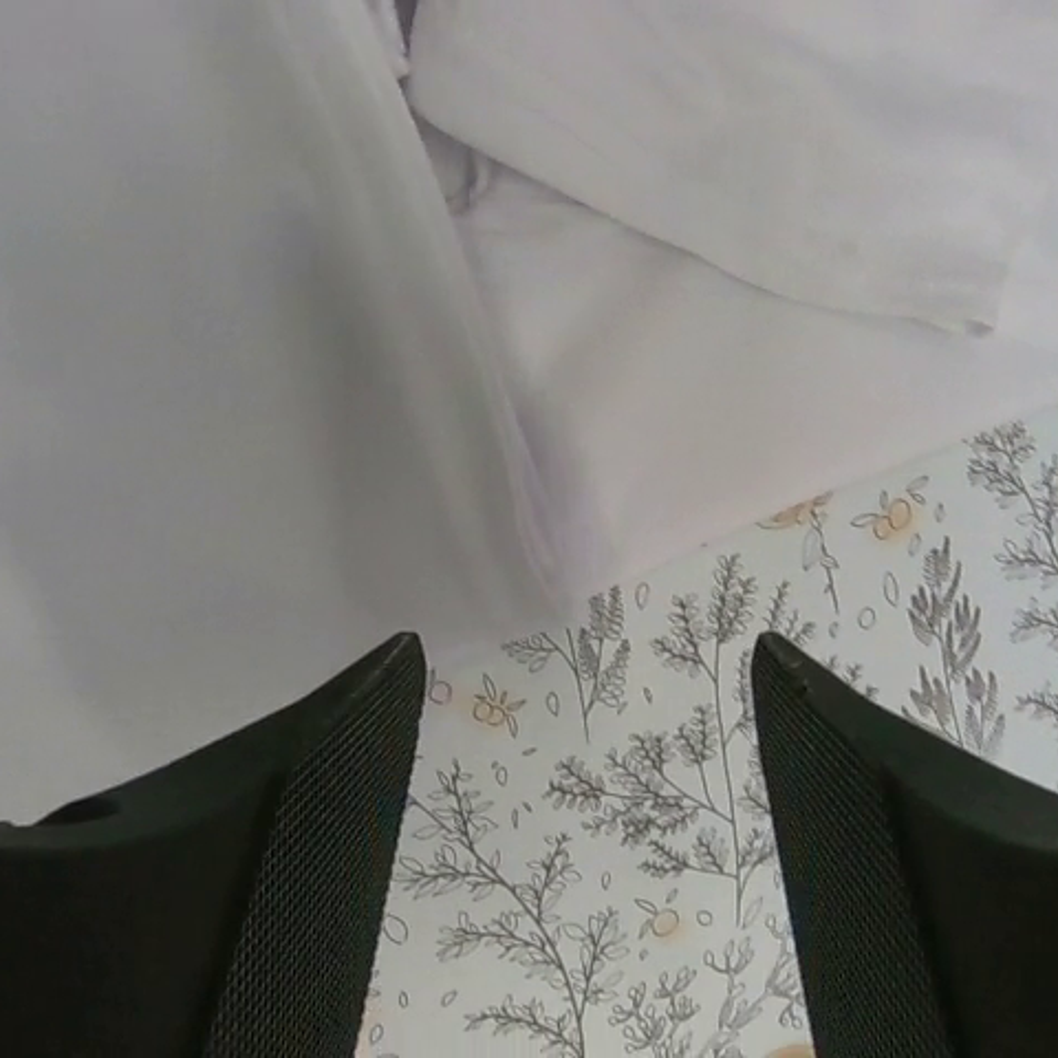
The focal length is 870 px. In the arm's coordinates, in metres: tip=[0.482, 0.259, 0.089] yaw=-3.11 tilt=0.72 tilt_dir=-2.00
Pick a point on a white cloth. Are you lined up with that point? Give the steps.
White cloth: at (849, 153)
Going straight down, the gripper lands at: (487, 554)
Gap right in the picture ≈ 0.094 m
Gap up in the picture ≈ 0.097 m
Picture right, in the arm's axes = (cos(yaw), sin(yaw)) = (cos(-3.11), sin(-3.11)) = (-1.000, -0.032)
Picture up, in the arm's axes = (-sin(yaw), cos(yaw)) = (0.032, -1.000)
Move = gap right * picture right + gap up * picture up = 0.094 * (-1.000, -0.032) + 0.097 * (0.032, -1.000) = (-0.091, -0.100) m
Goal = tip + move = (0.482, 0.259) + (-0.091, -0.100) = (0.391, 0.159) m
Distance to move = sqrt((-0.091)^2 + (-0.100)^2) = 0.135 m
Lined up (within 0.02 m)? 0.135 >= 0.02, so no
